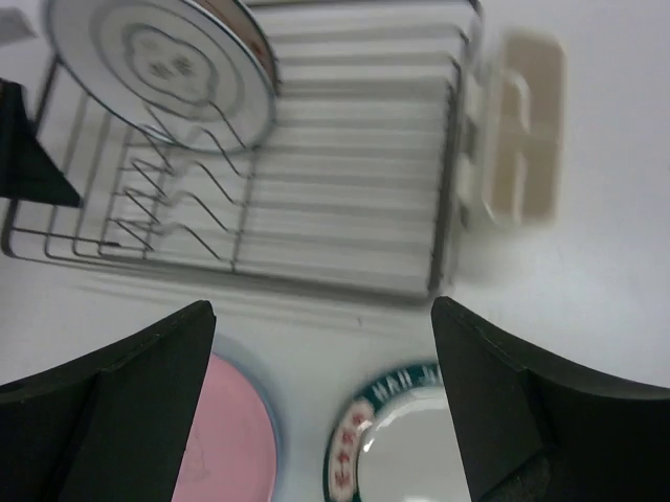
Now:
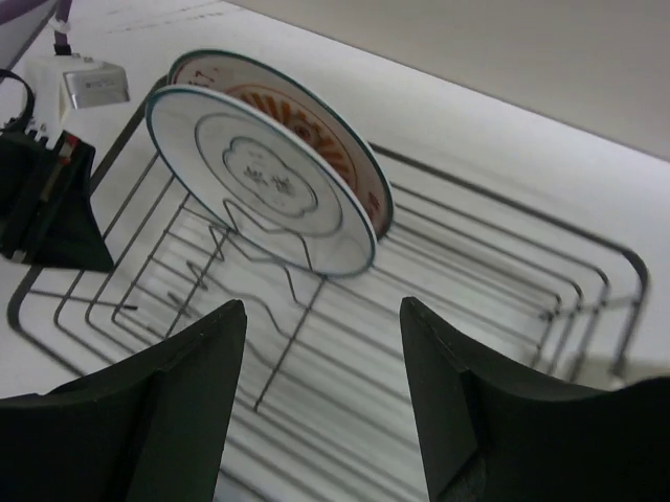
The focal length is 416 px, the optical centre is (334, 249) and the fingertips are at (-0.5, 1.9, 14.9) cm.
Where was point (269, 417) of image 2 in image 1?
[247, 270]
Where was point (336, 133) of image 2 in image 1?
out of view
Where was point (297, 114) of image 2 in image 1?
out of view
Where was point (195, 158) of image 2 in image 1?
[111, 80]
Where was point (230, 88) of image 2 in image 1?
out of view
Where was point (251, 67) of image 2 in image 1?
out of view
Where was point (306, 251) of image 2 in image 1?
[233, 131]
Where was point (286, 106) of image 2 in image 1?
out of view
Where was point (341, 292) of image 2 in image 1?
[272, 152]
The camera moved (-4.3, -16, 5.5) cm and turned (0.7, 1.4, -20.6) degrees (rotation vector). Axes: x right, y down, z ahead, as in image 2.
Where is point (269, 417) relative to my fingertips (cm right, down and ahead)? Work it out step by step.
Match in image 1: (247, 270)
Lens distortion: small
With the camera's turn undone = (247, 270) rotated by (-0.7, -1.4, 20.6) degrees = (234, 241)
Disparity in y = 241 - 417 = -176 px
Pixels from centre = 241 - 249 = -8 px
Depth = (focal length * move down - pixels from centre * move ahead) / disparity = (416 * (-16) - (-8) * 5.5) / (-176) = (-6656 - (-44)) / (-176) = -6612 / (-176) = 37.6 cm
Right of the camera: about -5.9 cm
Down from the camera: about 15.4 cm
Offset = (right, down, depth) - fingertips = (-5.9, 15.4, 37.6) - (-0.5, 1.9, 14.9) = (-5.4, 13.5, 22.7) cm
Is that point where the fingertips would close? no
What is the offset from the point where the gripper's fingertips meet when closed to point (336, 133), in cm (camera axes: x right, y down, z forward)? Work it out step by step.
Match in image 1: out of view, so can't triangulate
Depth by eye: about 25.5 cm
Right of the camera = (x - centre x) * depth / focal length = (336 - 334) * 25.5 / 416 = 0.1 cm
Down from the camera = (y - centre y) * depth / focal length = (133 - 249) * 25.5 / 416 = -7.1 cm
Offset = (right, down, depth) - fingertips = (0.1, -7.1, 25.5) - (-0.5, 1.9, 14.9) = (0.6, -9.0, 10.6) cm
Is that point where the fingertips would close? no
